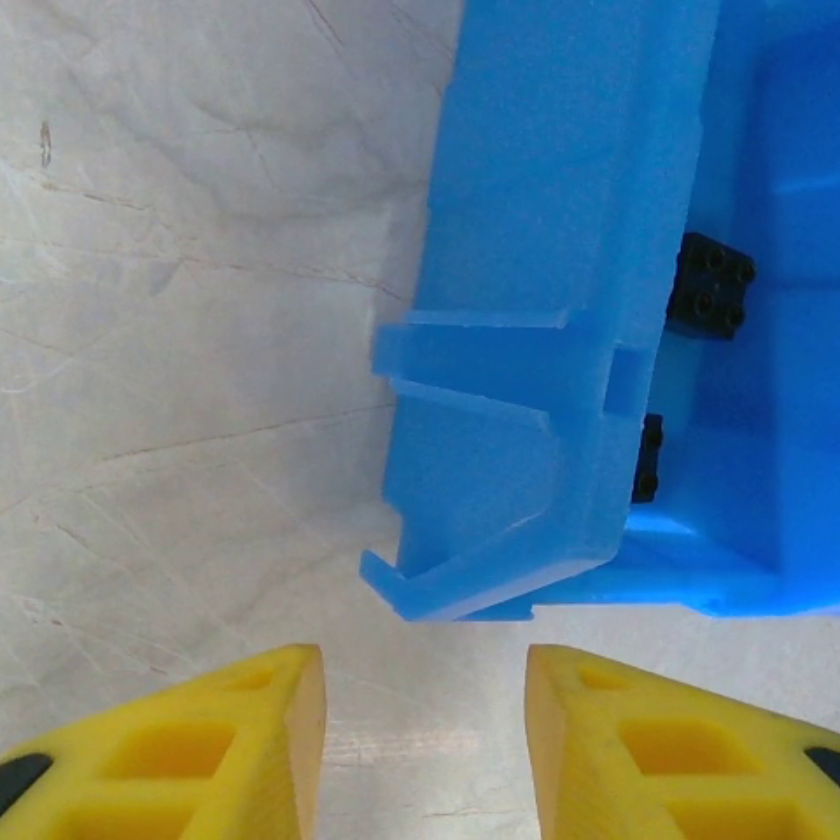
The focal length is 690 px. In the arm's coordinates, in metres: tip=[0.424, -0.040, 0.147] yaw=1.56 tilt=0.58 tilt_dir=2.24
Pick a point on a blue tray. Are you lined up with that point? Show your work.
Blue tray: pixel (543, 226)
Going straight down, the gripper lands at: (231, 502)
Error right in the image ≈ 0.048 m
Error up in the image ≈ 0.071 m
Image right, in the arm's axes = (cos(yaw), sin(yaw)) = (cos(1.56), sin(1.56)) = (0.011, 1.000)
Image up, in the arm's axes = (-sin(yaw), cos(yaw)) = (-1.000, 0.011)
Move = error right × image right + error up × image up = 0.048 × (0.011, 1.000) + 0.071 × (-1.000, 0.011) = (-0.070, 0.049) m
New position = tip + move = (0.424, -0.040) + (-0.070, 0.049) = (0.354, 0.009) m
Length of the move = √((-0.070)² + 0.049²) = 0.085 m
Lined up (within 0.02 m)? 0.085 ≥ 0.02, so no
